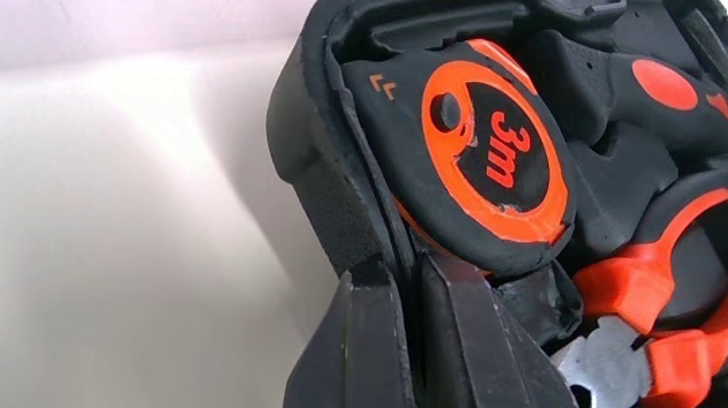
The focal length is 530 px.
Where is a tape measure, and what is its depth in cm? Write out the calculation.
Location: (464, 138)
Edge pixels: (424, 51), (526, 271)
Size in the image = √((526 - 424)² + (271 - 51)²) = 242 px
Actual size ≈ 5.2 cm
Distance = focal length × actual size / size in the image = 530 × 5.2 / 242 = 11.4 cm
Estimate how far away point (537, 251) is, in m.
0.11
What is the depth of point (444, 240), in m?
0.10
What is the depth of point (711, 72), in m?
0.18
